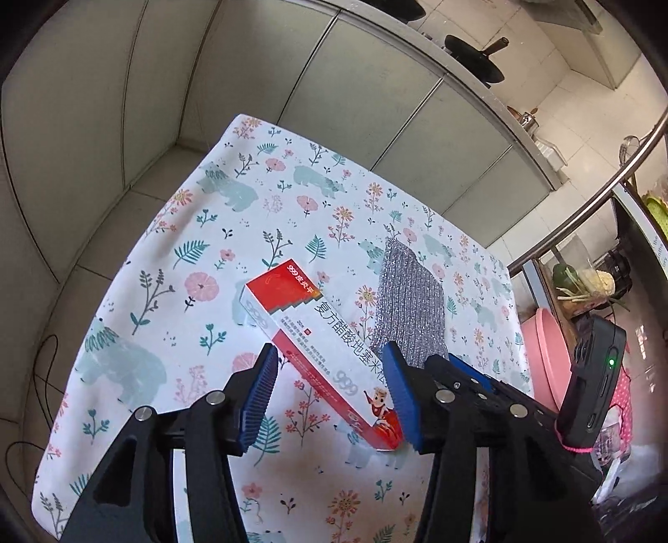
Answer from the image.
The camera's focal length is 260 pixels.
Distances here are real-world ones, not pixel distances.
Question: Determine the distance from pixel (471, 207) to pixel (279, 472).
Answer: roughly 120.2 cm

Question: depth from camera for pixel (431, 389)
Answer: roughly 8.1 cm

Question: From the camera, how far is pixel (471, 207)?
Answer: roughly 101.1 cm

Question: Please report the distance between the lens and pixel (367, 446).
Answer: roughly 14.8 cm

Question: For this photo, is pixel (274, 427) or pixel (386, 145) closer to the camera?
Answer: pixel (274, 427)

Question: How far away from the viewer does pixel (167, 299) sit?
Answer: roughly 13.4 cm

Question: What's the distance from my viewpoint to pixel (279, 472)?
Answer: roughly 11.5 cm

